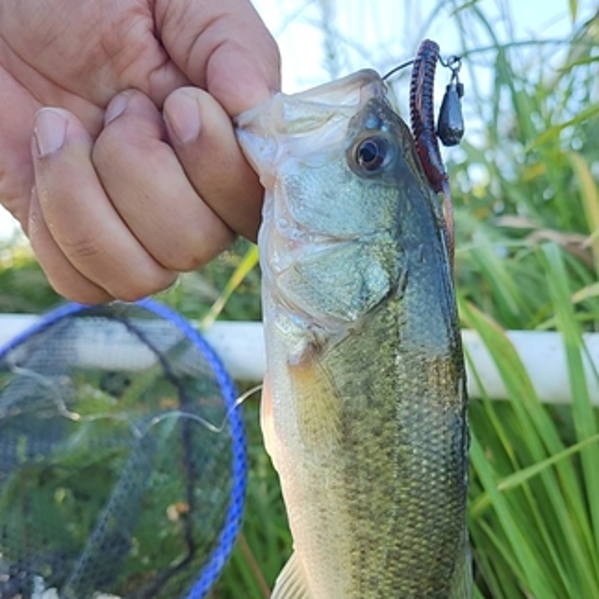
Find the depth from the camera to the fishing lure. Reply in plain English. Relative to the camera, the fishing lure sits at a depth of 0.369 m.
